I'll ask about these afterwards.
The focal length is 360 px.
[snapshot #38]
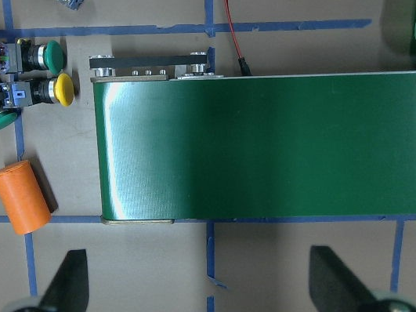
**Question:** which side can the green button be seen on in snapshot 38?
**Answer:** left

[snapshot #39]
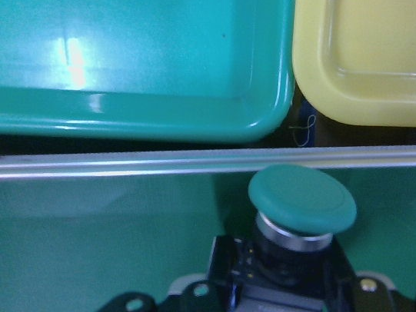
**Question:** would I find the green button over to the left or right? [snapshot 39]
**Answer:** right

